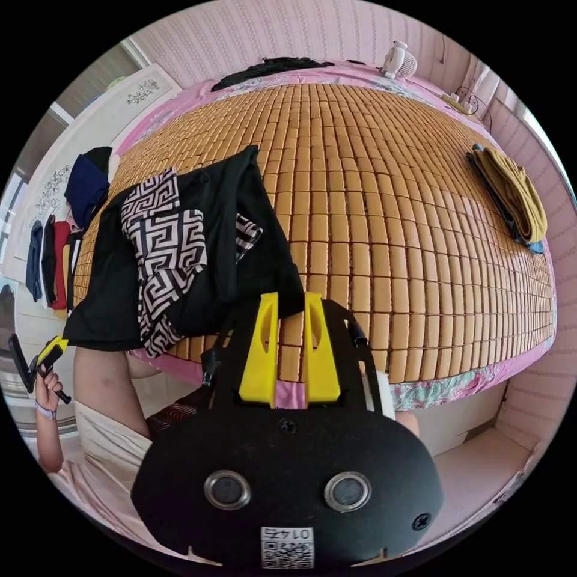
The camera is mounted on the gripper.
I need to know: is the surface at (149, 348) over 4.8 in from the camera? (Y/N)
Y
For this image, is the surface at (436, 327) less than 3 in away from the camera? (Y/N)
N
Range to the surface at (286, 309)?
roughly 7.9 in
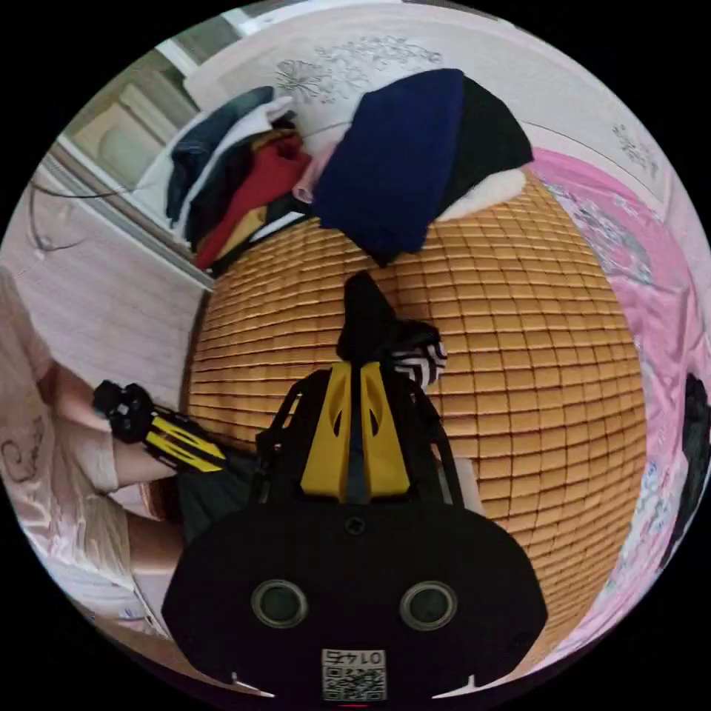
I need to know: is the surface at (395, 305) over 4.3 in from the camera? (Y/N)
Y
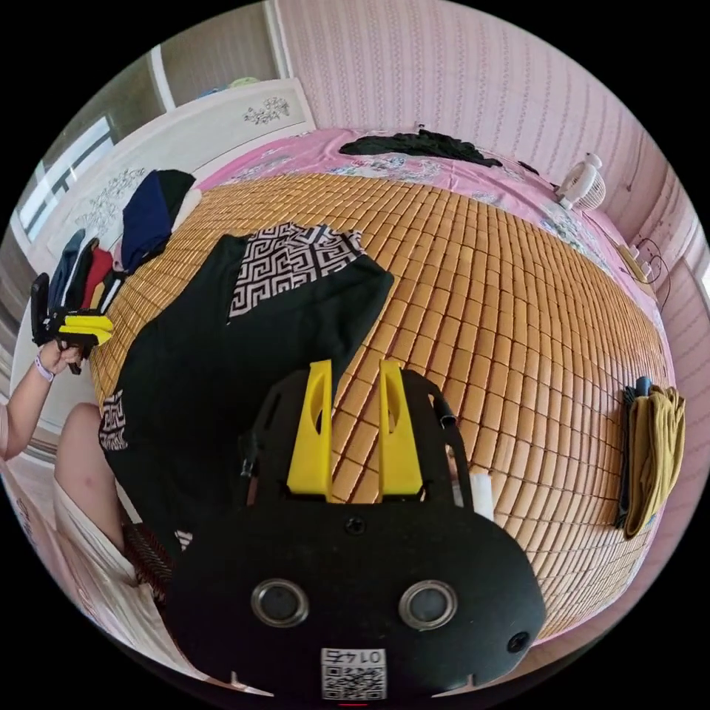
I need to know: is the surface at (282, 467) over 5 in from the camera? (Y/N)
N
